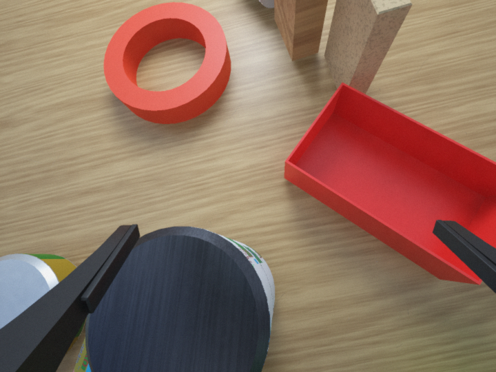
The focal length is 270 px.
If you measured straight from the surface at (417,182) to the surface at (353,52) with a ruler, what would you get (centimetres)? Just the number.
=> 10.9
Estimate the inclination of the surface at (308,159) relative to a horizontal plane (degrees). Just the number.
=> 0
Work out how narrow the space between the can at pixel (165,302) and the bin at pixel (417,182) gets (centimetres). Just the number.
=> 6.1
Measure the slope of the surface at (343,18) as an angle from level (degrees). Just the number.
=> 90
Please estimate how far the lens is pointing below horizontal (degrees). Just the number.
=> 74
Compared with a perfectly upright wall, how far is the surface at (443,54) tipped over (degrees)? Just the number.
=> 90
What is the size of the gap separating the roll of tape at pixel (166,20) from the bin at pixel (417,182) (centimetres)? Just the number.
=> 9.1
